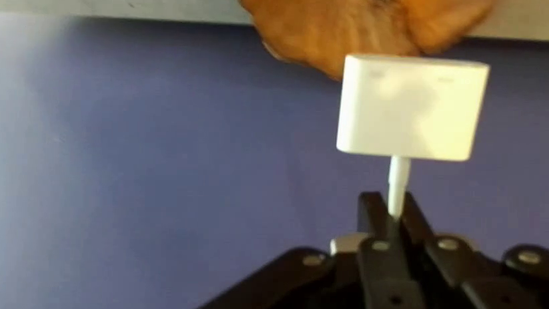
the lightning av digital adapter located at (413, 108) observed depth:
128 millimeters.
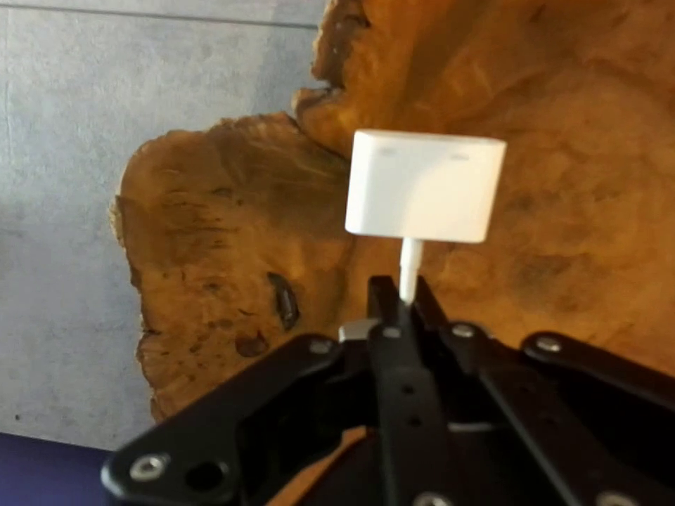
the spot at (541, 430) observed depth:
89 millimeters.
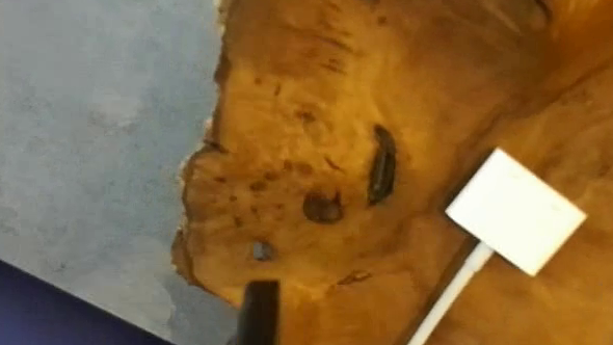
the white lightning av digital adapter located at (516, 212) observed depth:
250 millimeters.
